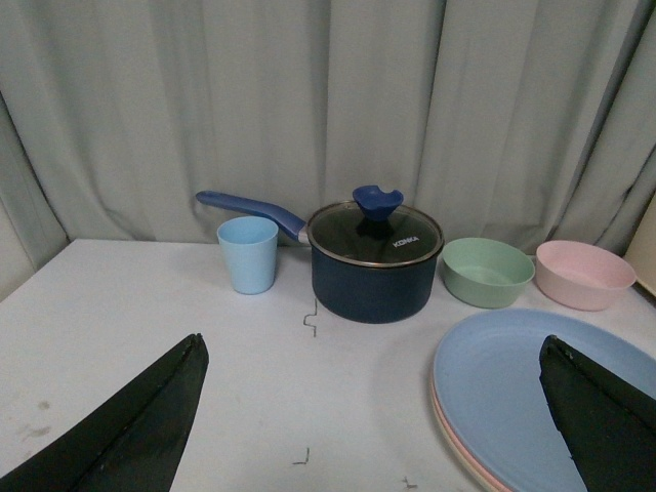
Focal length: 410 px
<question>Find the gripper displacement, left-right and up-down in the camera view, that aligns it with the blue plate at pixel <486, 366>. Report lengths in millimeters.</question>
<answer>158 mm to the right, 249 mm down</answer>
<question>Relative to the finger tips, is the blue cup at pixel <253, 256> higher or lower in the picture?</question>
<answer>higher</answer>
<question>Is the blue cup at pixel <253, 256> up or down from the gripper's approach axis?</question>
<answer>down</answer>
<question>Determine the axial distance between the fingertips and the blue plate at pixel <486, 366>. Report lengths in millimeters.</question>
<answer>233 mm</answer>
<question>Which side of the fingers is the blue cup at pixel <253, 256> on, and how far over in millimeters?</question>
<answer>99 mm to the left</answer>
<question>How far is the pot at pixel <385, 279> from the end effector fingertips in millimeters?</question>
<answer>359 mm</answer>
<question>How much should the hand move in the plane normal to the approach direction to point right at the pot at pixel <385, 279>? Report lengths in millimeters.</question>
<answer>56 mm to the right, 185 mm down</answer>
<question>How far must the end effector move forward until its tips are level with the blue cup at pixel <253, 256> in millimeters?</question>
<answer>355 mm</answer>
